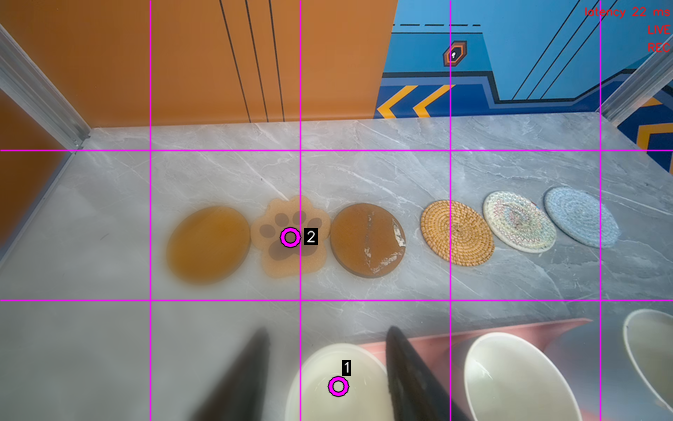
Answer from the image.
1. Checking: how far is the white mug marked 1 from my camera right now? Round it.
About 25 centimeters.
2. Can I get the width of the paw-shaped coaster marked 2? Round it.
Looks like 11 centimeters.
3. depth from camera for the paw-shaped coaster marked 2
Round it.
I'd say 34 centimeters.
